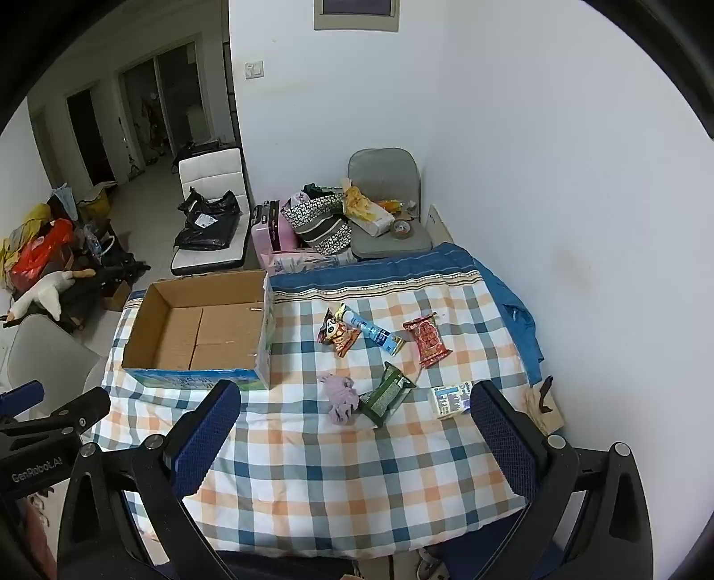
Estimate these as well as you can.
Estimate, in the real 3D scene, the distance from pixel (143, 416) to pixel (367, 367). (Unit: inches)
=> Roughly 20 in
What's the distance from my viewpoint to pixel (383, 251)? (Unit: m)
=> Roughly 1.26 m
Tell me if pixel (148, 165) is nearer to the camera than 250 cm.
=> No
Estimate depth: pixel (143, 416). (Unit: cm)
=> Roughly 43 cm
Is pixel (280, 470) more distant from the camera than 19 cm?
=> Yes
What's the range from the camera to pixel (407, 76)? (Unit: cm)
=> Roughly 94 cm
